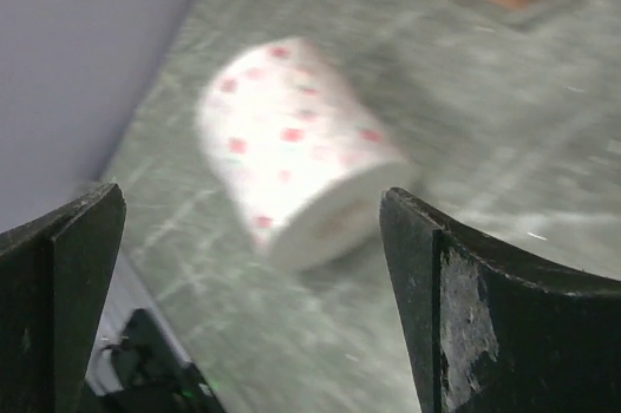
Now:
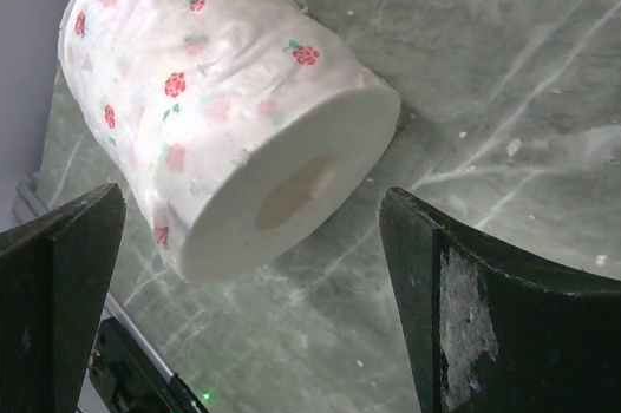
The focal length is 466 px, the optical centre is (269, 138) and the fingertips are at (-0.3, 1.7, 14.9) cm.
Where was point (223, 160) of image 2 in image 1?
[314, 183]
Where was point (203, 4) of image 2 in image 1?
[315, 92]
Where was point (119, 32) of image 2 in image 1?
[258, 97]
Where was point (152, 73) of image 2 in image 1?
[278, 126]
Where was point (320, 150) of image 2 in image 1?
[362, 195]
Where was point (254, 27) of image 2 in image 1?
[344, 113]
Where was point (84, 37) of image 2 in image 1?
[230, 94]
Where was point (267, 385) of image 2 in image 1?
[272, 372]
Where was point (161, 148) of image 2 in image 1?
[275, 169]
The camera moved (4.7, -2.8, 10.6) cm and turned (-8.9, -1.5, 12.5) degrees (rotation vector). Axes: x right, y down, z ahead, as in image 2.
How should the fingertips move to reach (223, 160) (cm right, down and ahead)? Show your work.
In image 1: (314, 183)
Lens distortion: small
Without the rotation = (314, 183) rotated by (8.9, 1.5, -12.5) degrees = (327, 99)
Shift in x = 327 - 223 = 104 px
Pixels from centre = 327 - 269 = 58 px
Depth = (focal length * move right - pixels from centre * move ahead) / shift = (466 * 4.7 - 58 * 10.6) / 104 = (2190.2 - 614.8) / 104 = 1575.4 / 104 = 15.1 cm
Right of the camera = (x - centre x) * depth / focal length = (223 - 269) * 15.1 / 466 = -1.5 cm
Down from the camera = (y - centre y) * depth / focal length = (160 - 138) * 15.1 / 466 = 0.7 cm
From the fingertips = (right, down, depth) - fingertips = (-1.5, 0.7, 15.1) - (-0.3, 1.7, 14.9) = (-1.2, -1.0, 0.2) cm
Would closing now pinch that exact spot? maybe
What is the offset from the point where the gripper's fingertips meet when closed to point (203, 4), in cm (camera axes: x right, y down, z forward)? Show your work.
In image 1: (315, 92)
Lens distortion: small
Without the rotation = (315, 92) rotated by (8.9, 1.5, -12.5) degrees = (309, 7)
Shift in x = 309 - 203 = 106 px
Pixels from centre = 309 - 269 = 40 px
Depth = (focal length * move right - pixels from centre * move ahead) / shift = (466 * 4.7 - 40 * 10.6) / 106 = (2190.2 - 424) / 106 = 1766.2 / 106 = 16.7 cm
Right of the camera = (x - centre x) * depth / focal length = (203 - 269) * 16.7 / 466 = -2.4 cm
Down from the camera = (y - centre y) * depth / focal length = (4 - 138) * 16.7 / 466 = -4.8 cm
From the fingertips = (right, down, depth) - fingertips = (-2.4, -4.8, 16.7) - (-0.3, 1.7, 14.9) = (-2.1, -6.5, 1.8) cm
Would closing now pinch that exact spot? no
